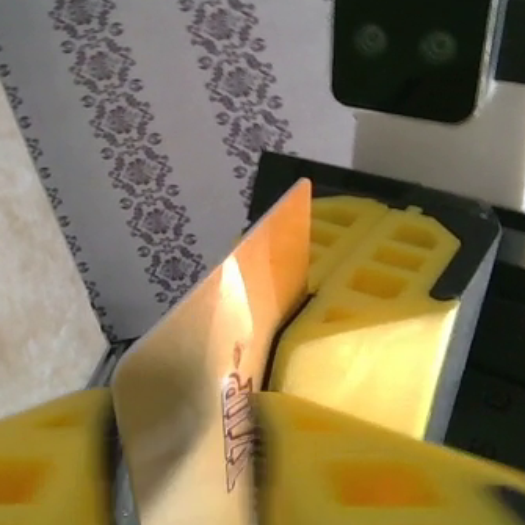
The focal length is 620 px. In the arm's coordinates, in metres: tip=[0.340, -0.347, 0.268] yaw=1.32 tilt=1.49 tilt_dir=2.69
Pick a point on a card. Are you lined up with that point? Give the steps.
Card: pixel (199, 394)
Spot straight below the gripper: (186, 419)
Offset right in the picture: about -0.003 m
Offset up in the picture: about 0.002 m
Picture right, in the arm's axes = (cos(yaw), sin(yaw)) = (cos(1.32), sin(1.32)) = (0.248, 0.969)
Picture up, in the arm's axes = (-sin(yaw), cos(yaw)) = (-0.969, 0.248)
Move = offset right * picture right + offset up * picture up = -0.003 * (0.248, 0.969) + 0.002 * (-0.969, 0.248) = (-0.003, -0.002) m
Target = tip + move = (0.340, -0.347) + (-0.003, -0.002) = (0.337, -0.349) m
Distance to move = sqrt((-0.003)^2 + (-0.002)^2) = 0.004 m
Lined up (within 0.02 m)? 0.004 < 0.02, so yes
